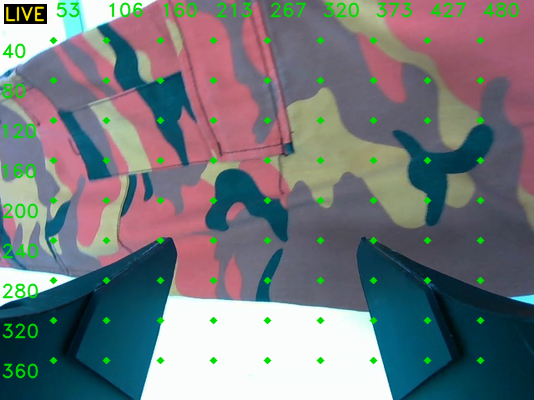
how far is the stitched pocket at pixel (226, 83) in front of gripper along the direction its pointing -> I'd say 11.7 cm.
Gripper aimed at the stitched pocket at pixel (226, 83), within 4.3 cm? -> Yep
